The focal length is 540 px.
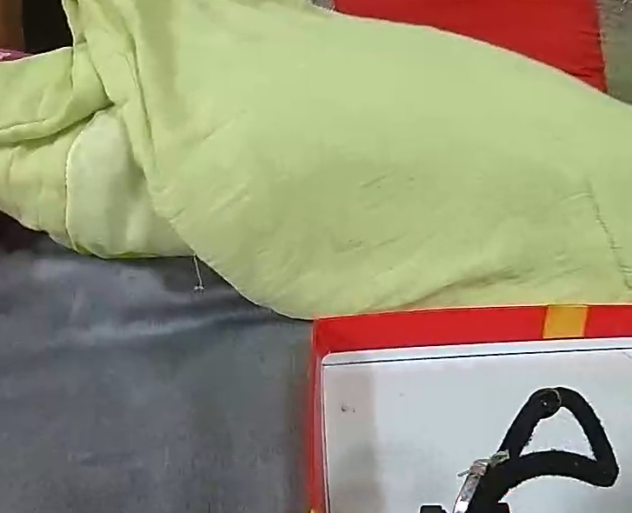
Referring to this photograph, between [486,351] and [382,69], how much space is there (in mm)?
169

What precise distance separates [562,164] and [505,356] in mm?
118

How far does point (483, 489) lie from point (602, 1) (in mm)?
902

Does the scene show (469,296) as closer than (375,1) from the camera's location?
Yes

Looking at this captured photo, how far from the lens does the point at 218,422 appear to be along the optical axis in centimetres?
25.8

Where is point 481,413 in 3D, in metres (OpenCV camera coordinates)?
(0.079, 0.075, 0.239)

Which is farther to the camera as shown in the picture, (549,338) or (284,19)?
(284,19)

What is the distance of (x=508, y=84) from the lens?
11.59 inches

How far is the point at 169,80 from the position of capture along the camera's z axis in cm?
28.3

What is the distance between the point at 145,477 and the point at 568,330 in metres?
0.238

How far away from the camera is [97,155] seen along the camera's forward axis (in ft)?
0.951

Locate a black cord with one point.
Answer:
[548,452]

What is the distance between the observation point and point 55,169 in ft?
0.969

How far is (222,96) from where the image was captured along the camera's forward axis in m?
0.279

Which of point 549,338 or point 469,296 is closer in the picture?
point 549,338

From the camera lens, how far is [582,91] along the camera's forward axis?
0.314 meters

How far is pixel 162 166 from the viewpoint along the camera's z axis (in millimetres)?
270

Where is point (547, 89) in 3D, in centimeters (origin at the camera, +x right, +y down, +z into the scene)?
(13.5, -11.1, 30.0)
